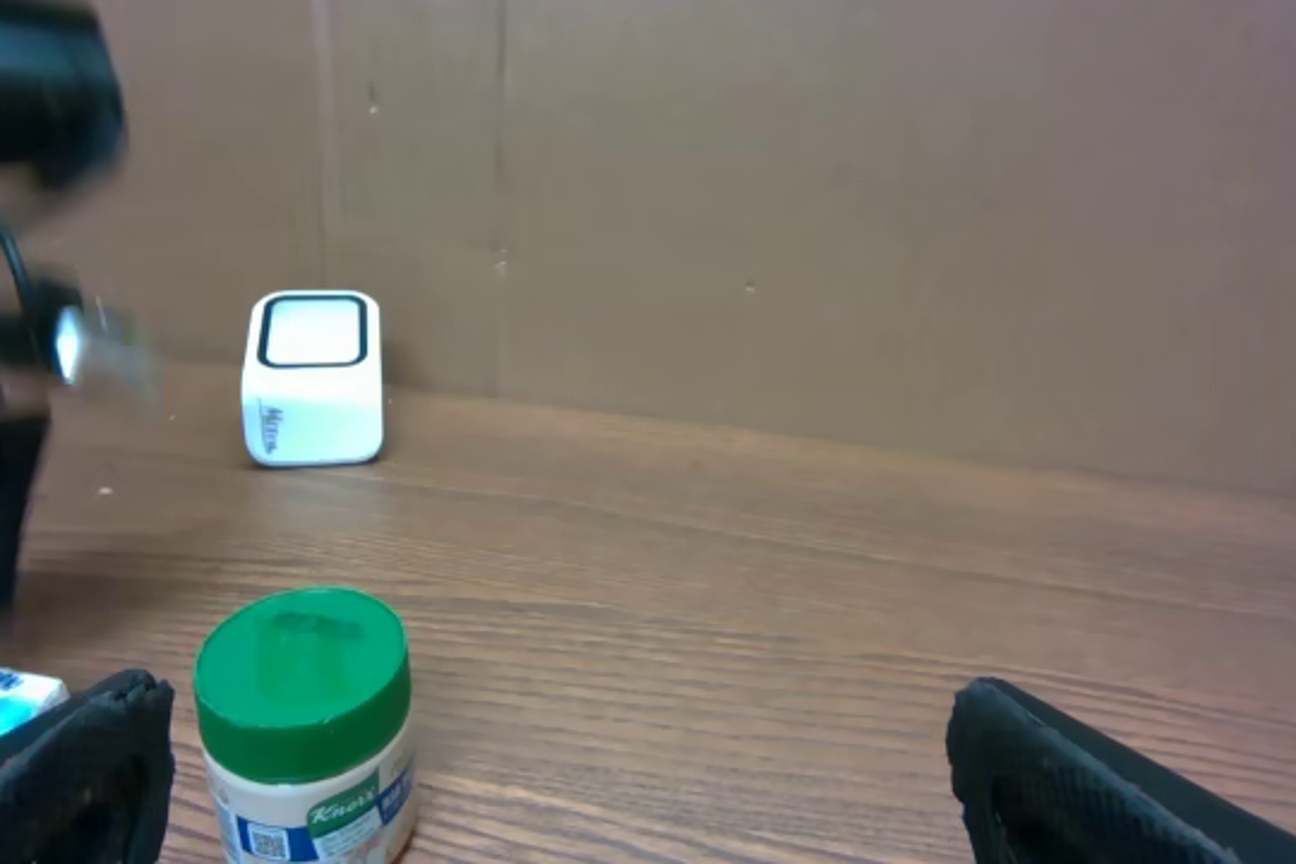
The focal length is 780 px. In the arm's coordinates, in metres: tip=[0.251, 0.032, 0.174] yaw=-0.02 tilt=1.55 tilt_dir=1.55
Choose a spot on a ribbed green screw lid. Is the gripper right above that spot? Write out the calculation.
Ribbed green screw lid: pixel (306, 656)
Spot straight below the gripper: below the picture
Gap right in the picture ≈ -0.081 m
Gap up in the picture ≈ 0.120 m
Picture right, in the arm's axes = (cos(yaw), sin(yaw)) = (cos(-0.02), sin(-0.02)) = (1.000, -0.020)
Picture up, in the arm's axes = (-sin(yaw), cos(yaw)) = (0.020, 1.000)
Move = gap right × picture right + gap up × picture up = -0.081 × (1.000, -0.020) + 0.120 × (0.020, 1.000) = (-0.079, 0.122) m
Target = tip + move = (0.251, 0.032) + (-0.079, 0.122) = (0.172, 0.154) m
Length of the move = √((-0.079)² + 0.122²) = 0.145 m
Lined up (within 0.02 m)? 0.145 ≥ 0.02, so no
